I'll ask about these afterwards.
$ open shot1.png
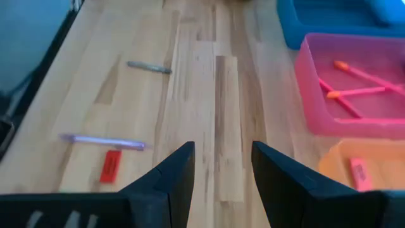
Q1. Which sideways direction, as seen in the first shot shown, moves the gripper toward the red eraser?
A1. left

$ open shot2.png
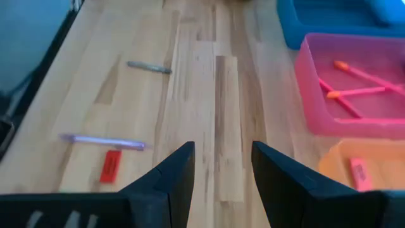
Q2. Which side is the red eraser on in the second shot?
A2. left

